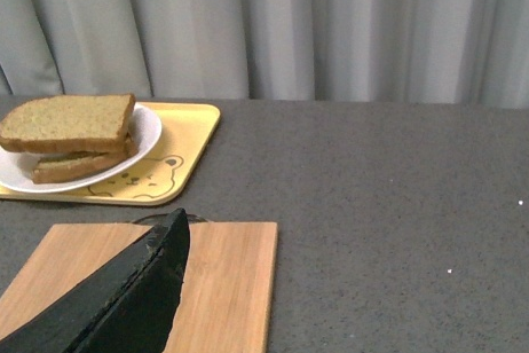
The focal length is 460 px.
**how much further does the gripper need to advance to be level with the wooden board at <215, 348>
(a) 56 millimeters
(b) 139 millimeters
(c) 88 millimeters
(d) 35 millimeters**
(b)

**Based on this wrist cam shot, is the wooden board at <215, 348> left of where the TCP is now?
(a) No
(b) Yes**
(b)

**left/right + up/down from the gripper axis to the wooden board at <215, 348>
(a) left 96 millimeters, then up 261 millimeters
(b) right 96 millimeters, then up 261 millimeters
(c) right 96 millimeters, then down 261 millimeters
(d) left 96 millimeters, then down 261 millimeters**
(d)

